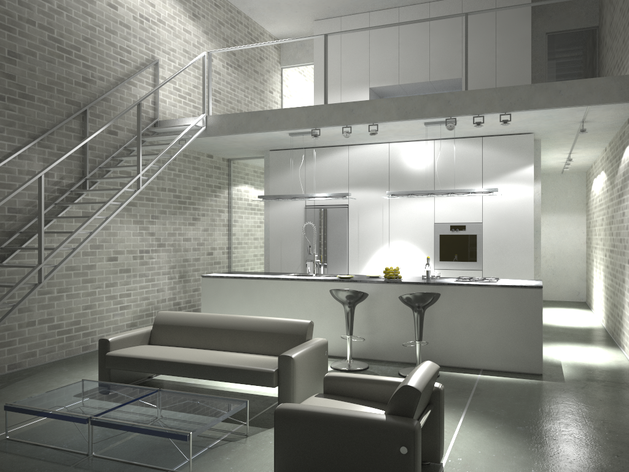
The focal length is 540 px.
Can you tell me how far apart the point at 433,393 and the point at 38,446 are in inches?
112

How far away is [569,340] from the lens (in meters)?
7.94

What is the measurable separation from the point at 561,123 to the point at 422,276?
2.70 m

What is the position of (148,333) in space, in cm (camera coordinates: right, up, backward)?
(-176, -103, -577)

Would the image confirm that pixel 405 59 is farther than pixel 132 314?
Yes

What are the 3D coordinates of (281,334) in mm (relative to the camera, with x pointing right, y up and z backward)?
(-323, -944, -5250)

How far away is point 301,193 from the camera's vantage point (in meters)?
9.10

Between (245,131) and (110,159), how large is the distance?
189cm

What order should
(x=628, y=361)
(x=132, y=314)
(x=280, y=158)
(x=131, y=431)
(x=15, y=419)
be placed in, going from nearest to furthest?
(x=131, y=431) → (x=15, y=419) → (x=628, y=361) → (x=132, y=314) → (x=280, y=158)

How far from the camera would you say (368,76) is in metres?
10.9

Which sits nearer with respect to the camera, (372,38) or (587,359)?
(587,359)

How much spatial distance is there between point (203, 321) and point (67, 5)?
441 cm

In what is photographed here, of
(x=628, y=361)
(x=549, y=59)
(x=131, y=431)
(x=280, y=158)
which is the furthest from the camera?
(x=549, y=59)

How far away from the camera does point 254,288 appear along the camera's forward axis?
7289mm

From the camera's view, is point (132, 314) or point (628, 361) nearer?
point (628, 361)

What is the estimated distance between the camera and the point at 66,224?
6804mm

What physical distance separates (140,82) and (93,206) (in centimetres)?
212

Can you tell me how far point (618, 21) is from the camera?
7.60m

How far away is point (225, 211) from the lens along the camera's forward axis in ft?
33.8

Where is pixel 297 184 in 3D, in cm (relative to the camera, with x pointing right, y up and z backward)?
(-28, 87, -913)

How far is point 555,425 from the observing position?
439cm

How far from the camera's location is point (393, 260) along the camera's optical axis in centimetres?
851

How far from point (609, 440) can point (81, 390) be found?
13.6 feet
